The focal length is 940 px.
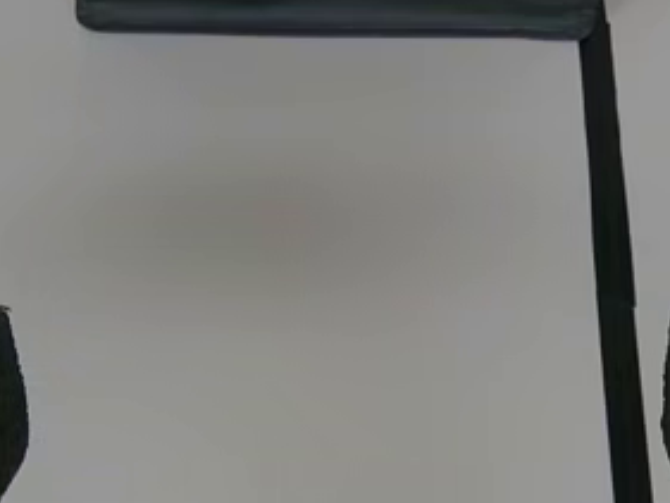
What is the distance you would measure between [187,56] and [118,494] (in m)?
0.248

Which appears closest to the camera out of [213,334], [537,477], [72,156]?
[537,477]

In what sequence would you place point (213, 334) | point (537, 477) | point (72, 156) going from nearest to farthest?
1. point (537, 477)
2. point (213, 334)
3. point (72, 156)

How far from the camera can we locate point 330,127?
0.515m

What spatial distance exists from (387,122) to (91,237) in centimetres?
16.7

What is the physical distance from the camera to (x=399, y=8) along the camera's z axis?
1.750 feet

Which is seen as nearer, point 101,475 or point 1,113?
point 101,475

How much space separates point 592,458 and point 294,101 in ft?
0.817

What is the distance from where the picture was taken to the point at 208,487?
431 millimetres

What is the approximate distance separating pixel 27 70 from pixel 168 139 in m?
0.096

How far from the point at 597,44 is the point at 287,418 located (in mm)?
278

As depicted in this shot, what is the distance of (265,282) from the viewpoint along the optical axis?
476mm

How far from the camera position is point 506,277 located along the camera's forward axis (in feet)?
1.539

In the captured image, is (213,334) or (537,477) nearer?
(537,477)

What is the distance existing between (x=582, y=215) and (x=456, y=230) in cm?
6.7

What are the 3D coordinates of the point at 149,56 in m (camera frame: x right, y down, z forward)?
(-0.104, -0.111, 0.543)

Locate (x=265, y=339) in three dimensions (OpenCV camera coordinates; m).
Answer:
(-0.033, 0.043, 0.462)

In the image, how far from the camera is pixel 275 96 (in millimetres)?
527

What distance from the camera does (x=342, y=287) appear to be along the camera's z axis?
1.550 ft

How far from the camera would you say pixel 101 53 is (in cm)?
54.6

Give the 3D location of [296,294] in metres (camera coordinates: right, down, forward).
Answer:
(-0.018, 0.022, 0.472)

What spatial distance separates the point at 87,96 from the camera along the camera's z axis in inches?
20.99
